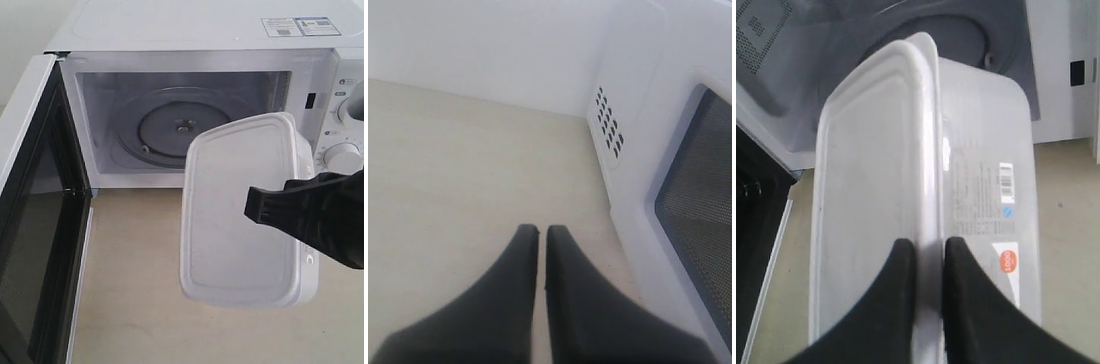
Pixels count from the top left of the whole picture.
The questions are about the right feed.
less depth (the container at (916,190) vs point (769,79)): the container at (916,190)
point (755,111) compared to point (1045,305), nearer: point (1045,305)
point (794,351) camera depth: 36.3 cm
